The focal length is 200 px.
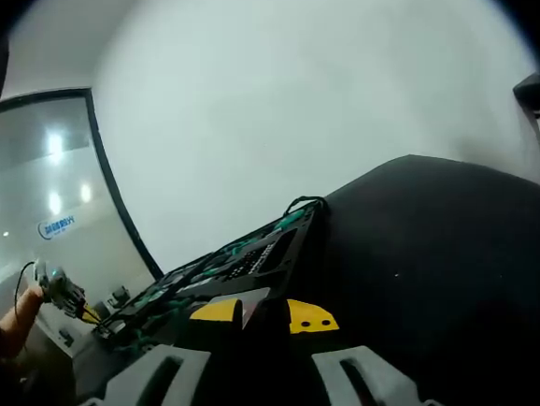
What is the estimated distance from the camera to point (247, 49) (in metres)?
0.50

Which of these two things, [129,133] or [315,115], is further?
[129,133]

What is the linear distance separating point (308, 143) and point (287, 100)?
0.14 m

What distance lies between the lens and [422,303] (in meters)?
0.08

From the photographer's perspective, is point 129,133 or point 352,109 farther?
point 129,133

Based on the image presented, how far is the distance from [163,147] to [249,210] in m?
0.46

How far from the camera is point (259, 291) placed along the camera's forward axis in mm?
140

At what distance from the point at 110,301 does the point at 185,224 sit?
2.038 ft

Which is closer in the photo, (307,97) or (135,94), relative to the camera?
(307,97)

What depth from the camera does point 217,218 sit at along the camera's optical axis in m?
0.71

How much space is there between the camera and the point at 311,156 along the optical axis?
1.775 ft

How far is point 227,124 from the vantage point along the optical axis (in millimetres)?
597

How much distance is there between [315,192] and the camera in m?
0.57

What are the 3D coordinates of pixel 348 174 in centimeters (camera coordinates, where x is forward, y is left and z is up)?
(52.0, -21.9, 8.1)

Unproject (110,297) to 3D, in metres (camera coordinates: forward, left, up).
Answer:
(0.679, 0.821, -0.475)

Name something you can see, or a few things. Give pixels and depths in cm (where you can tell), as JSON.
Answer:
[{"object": "plain white wall", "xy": [277, 108], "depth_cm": 53.1}, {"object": "glass partition", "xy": [44, 202]}]

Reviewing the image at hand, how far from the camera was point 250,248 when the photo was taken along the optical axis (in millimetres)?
289

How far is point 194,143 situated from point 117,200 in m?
0.71
